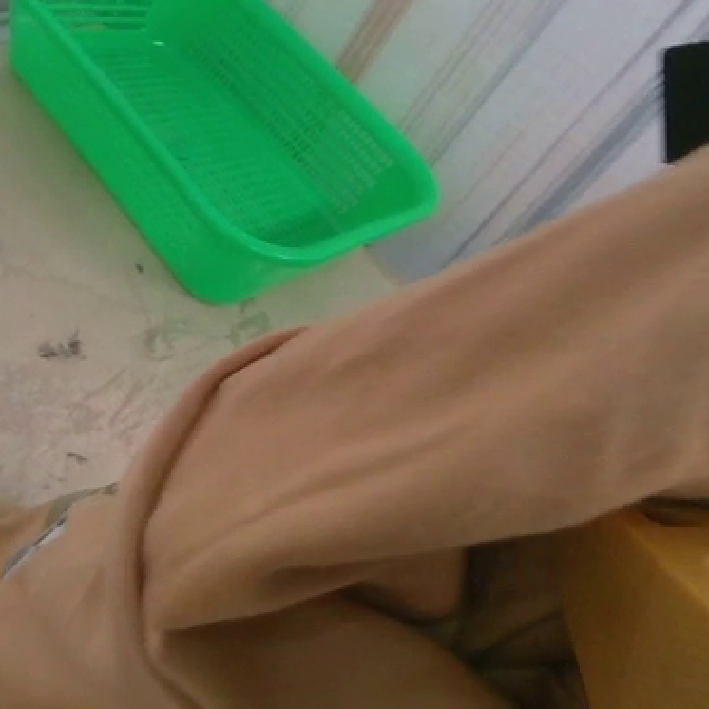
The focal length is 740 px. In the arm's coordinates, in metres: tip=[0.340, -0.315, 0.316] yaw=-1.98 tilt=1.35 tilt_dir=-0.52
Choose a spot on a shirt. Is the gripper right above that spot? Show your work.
Shirt: pixel (512, 386)
Going straight down, the gripper lands at: (262, 518)
Gap right in the image: about 0.011 m
Gap up in the image: about -0.001 m
Image right, in the arm's axes = (cos(yaw), sin(yaw)) = (cos(-1.98), sin(-1.98)) = (-0.398, -0.917)
Image up, in the arm's axes = (-sin(yaw), cos(yaw)) = (0.917, -0.398)
Move = gap right * image right + gap up * image up = 0.011 * (-0.398, -0.917) + (-0.001) * (0.917, -0.398) = (-0.005, -0.010) m
Goal = tip + move = (0.340, -0.315) + (-0.005, -0.010) = (0.335, -0.325) m
Distance to move = sqrt((-0.005)^2 + (-0.010)^2) = 0.011 m
Lined up (within 0.02 m)? 0.011 < 0.02, so yes
